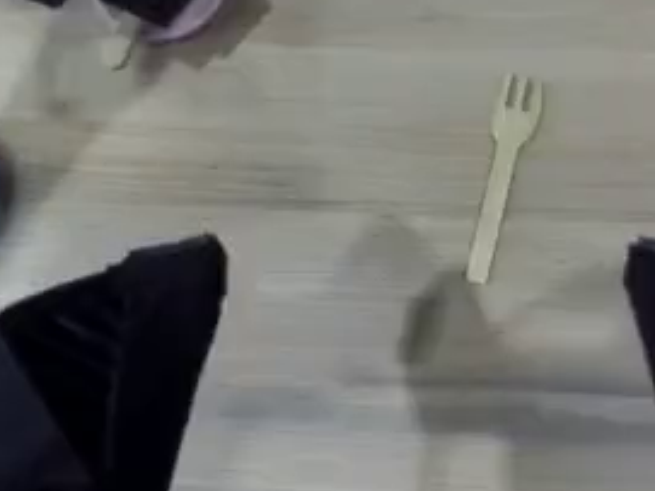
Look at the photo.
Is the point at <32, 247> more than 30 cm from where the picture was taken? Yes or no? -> Yes
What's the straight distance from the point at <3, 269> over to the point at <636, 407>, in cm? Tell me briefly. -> Best guess: 34.5 cm.
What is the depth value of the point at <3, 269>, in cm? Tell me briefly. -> 50.5 cm, roughly.
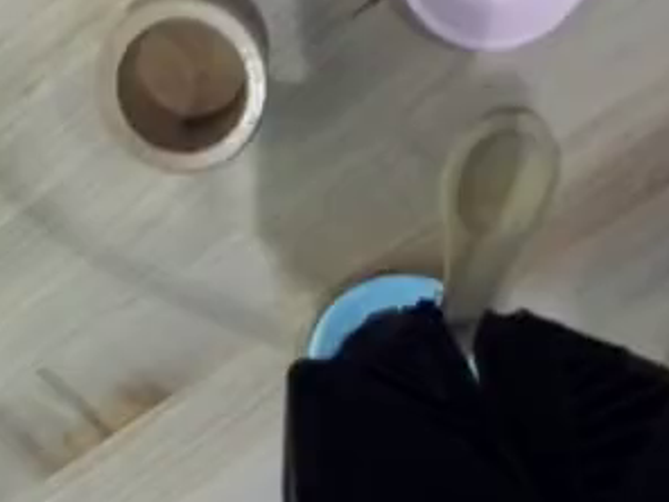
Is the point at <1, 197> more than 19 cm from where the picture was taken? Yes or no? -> Yes
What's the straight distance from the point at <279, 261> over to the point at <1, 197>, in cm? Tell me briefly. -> Best guess: 12.0 cm.
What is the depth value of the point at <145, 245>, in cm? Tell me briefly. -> 34.9 cm, roughly.
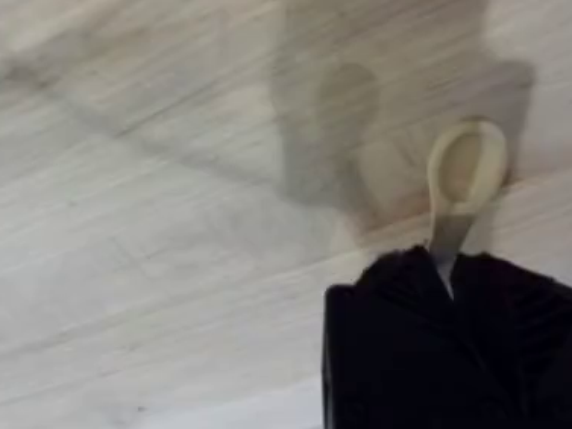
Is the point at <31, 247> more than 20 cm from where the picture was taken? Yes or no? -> Yes
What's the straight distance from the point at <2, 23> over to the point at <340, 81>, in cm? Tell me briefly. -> Best guess: 13.5 cm.
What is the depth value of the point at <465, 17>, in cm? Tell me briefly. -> 21.9 cm, roughly.
